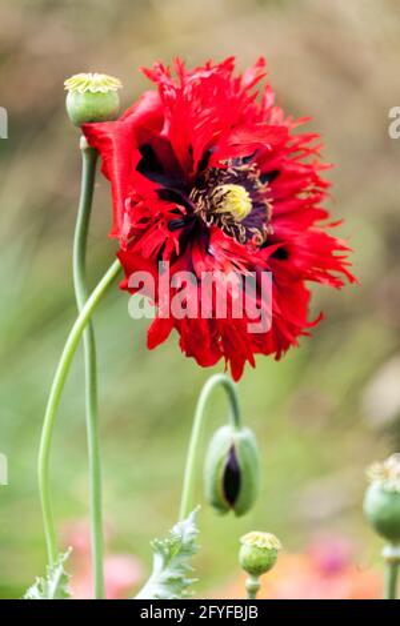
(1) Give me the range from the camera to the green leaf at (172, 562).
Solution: 69.2 centimetres.
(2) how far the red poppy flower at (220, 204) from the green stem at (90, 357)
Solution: 8.4 centimetres.
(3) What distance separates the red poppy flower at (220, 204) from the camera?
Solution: 75.9 centimetres.
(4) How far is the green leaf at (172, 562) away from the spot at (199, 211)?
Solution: 13.0 centimetres.
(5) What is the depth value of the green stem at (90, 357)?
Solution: 70.8 centimetres.
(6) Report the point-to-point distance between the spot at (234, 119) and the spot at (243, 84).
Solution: 3.5 centimetres.
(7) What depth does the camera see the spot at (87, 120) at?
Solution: 72.1 centimetres.
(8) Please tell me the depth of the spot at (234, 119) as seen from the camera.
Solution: 74.6 centimetres.
